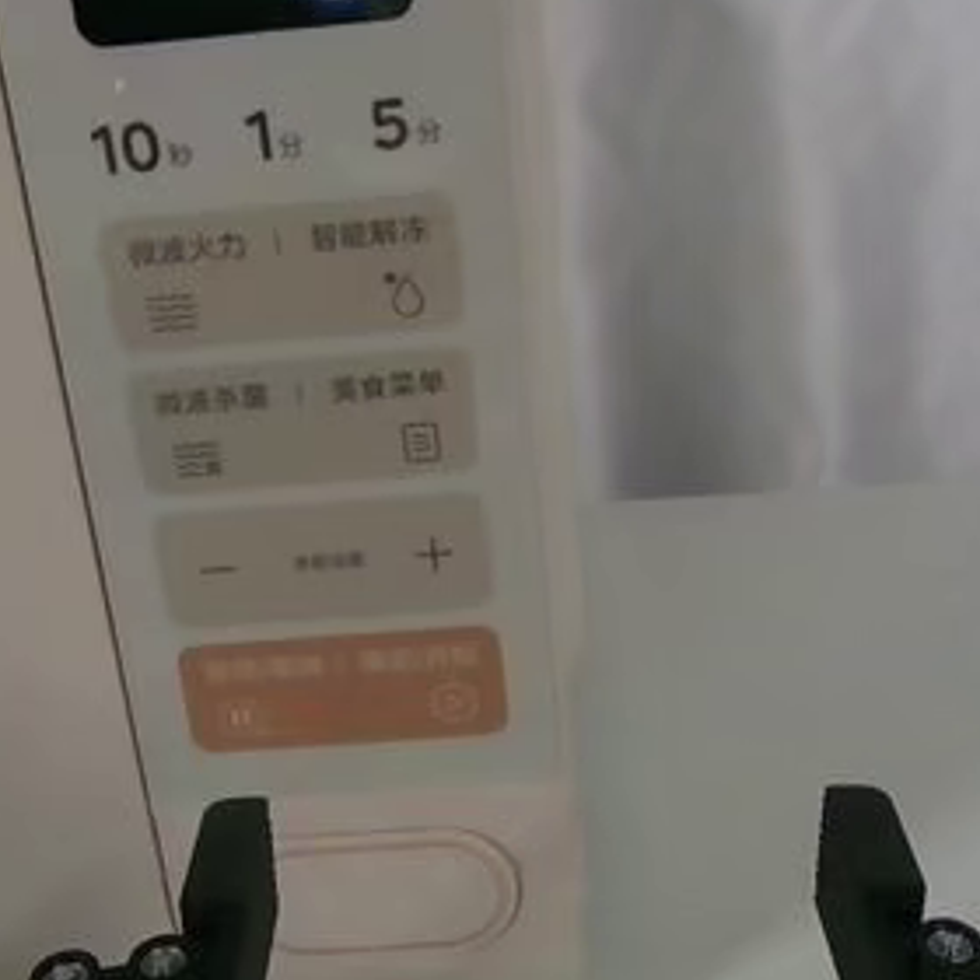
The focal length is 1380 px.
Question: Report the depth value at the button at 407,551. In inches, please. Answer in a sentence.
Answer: The camera sees the button at 407,551 at a depth of 9.5 inches.

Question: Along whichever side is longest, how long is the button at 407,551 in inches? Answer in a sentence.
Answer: Based on the photo, the length of the button at 407,551 is estimated at 2.2 inches.

